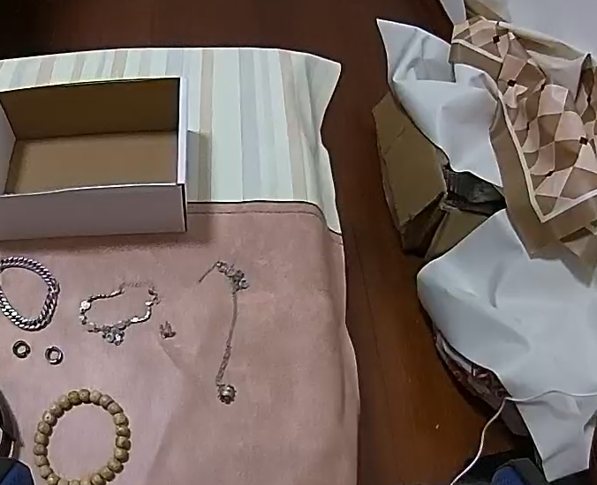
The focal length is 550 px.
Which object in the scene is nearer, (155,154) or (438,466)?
(155,154)

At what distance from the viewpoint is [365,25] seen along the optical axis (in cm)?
136.0

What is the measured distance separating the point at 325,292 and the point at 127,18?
110.9 centimetres

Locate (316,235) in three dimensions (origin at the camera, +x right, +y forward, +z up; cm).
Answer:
(1.6, 47.9, 0.6)

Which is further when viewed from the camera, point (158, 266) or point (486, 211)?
point (486, 211)

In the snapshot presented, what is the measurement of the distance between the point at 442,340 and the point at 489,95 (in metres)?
0.440

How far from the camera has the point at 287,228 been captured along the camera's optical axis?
1.564ft

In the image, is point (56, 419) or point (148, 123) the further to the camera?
point (148, 123)

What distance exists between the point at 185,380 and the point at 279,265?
0.125 m

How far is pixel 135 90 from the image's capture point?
0.465 metres

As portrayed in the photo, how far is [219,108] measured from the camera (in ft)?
1.767

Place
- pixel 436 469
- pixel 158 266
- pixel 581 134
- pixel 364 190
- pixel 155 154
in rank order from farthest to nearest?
1. pixel 364 190
2. pixel 436 469
3. pixel 581 134
4. pixel 155 154
5. pixel 158 266

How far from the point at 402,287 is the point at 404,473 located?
1.098 ft

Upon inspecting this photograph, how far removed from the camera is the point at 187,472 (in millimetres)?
363

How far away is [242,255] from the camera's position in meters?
0.458

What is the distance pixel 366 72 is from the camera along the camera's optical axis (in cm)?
125.9

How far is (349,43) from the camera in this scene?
51.42 inches

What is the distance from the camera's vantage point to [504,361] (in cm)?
72.7

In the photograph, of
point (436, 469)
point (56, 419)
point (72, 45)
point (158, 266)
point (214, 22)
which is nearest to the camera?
point (56, 419)

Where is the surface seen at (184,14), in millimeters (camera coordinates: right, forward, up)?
(-280, 1288, 590)

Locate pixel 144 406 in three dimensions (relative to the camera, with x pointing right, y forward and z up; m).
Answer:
(-0.115, 0.382, -0.121)

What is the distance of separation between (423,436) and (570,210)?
1.416 ft

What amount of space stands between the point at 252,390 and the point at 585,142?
643 mm
